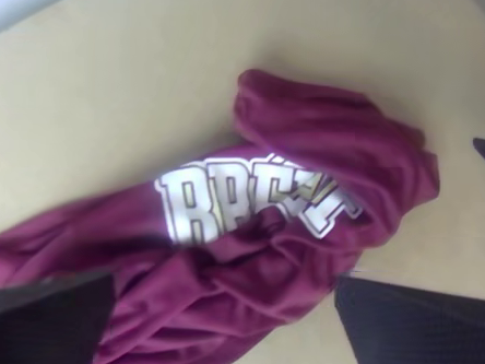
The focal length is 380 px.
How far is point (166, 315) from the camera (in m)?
0.271
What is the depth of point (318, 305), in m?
0.328
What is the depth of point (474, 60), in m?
0.446
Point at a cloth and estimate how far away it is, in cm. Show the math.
Pixel: (226, 243)
Edges: (159, 177), (263, 337)
Span in pixels = √((263 - 159)² + (337 - 177)²) = 191 px
Physical span ≈ 15.8 cm
Depth = focal length · physical span / span in pixels = 380 · 15.8 / 191 = 31.4 cm
